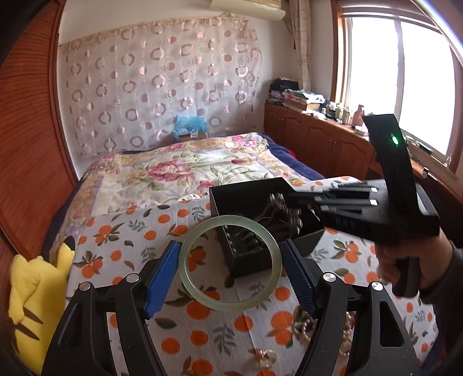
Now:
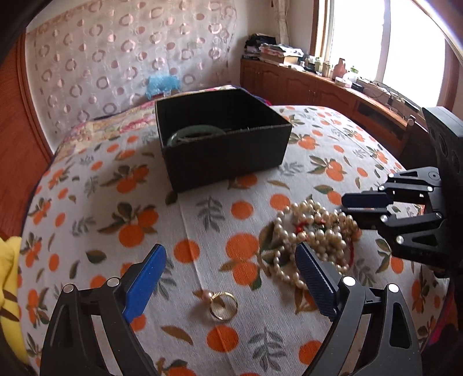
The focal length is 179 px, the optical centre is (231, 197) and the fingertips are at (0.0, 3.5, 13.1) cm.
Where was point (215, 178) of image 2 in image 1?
[263, 267]
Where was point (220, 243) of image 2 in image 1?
[267, 318]
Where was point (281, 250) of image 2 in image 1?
[307, 322]
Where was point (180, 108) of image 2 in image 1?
[227, 191]
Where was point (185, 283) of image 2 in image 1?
[242, 345]
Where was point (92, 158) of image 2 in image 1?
[143, 224]
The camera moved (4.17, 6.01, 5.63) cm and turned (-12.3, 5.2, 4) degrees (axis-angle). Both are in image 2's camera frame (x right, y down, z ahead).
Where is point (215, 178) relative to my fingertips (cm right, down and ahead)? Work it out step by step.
In image 1: (263, 267)
Lens distortion: too large to triangulate
Estimated depth ≈ 17.7 cm
Right of the camera = (x − centre x) × depth / focal length = (215 − 231) × 17.7 / 179 = -1.6 cm
Down from the camera = (y − centre y) × depth / focal length = (178 − 197) × 17.7 / 179 = -1.9 cm
Offset = (right, down, depth) − fingertips = (-1.6, -1.9, 17.7) − (0.0, 3.5, 13.1) = (-1.6, -5.4, 4.6) cm
Would the fingertips close on that exact spot? no
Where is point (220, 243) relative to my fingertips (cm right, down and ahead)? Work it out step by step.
In image 1: (267, 318)
Lens distortion: too large to triangulate
Estimated depth ≈ 14.0 cm
Right of the camera = (x − centre x) × depth / focal length = (220 − 231) × 14.0 / 179 = -0.9 cm
Down from the camera = (y − centre y) × depth / focal length = (243 − 197) × 14.0 / 179 = 3.6 cm
Offset = (right, down, depth) − fingertips = (-0.9, 3.6, 14.0) − (0.0, 3.5, 13.1) = (-0.9, 0.1, 0.9) cm
Would the fingertips close on that exact spot? maybe
